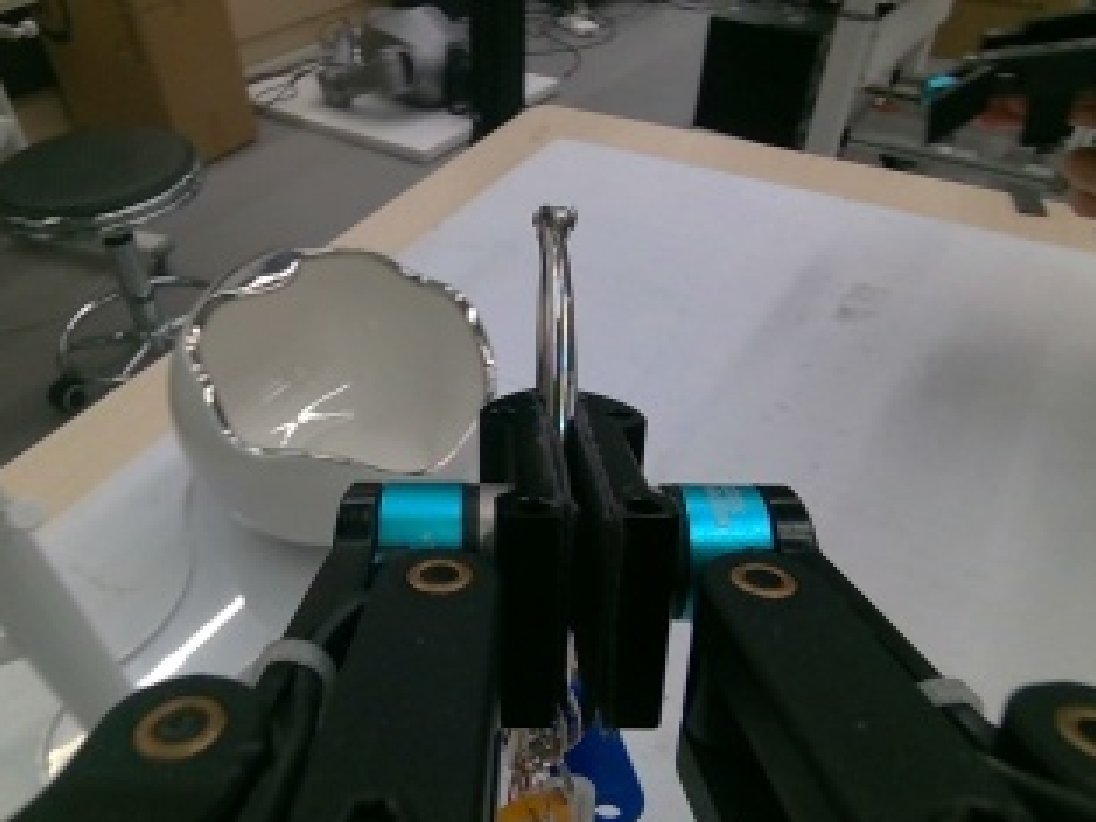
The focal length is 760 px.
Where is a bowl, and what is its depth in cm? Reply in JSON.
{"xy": [334, 358], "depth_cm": 36.5}
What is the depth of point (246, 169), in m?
2.219
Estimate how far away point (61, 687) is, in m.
0.240
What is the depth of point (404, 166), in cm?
220.6
